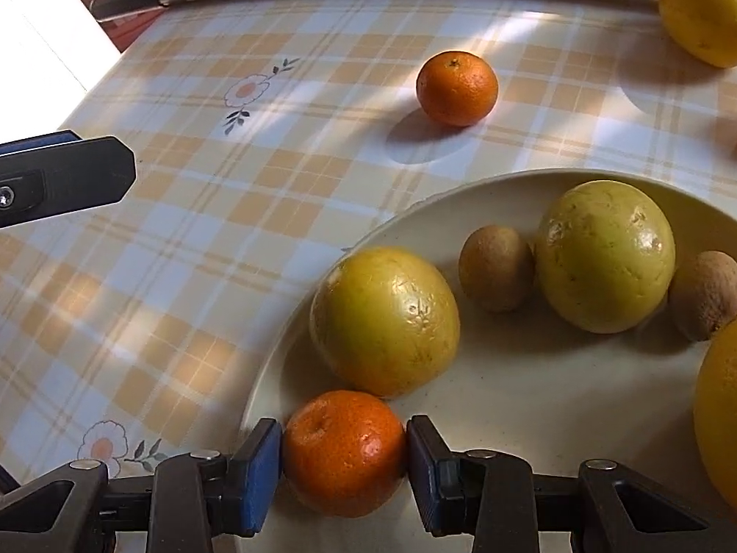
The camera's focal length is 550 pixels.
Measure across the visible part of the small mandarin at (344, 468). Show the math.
True size ≈ 3.2 cm
Opposite edges: (344, 390), (344, 518)
Size in the image = 518 - 390 = 128 px
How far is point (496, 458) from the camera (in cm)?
9.6
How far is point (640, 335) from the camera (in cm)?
16.5
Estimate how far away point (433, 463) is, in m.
0.105
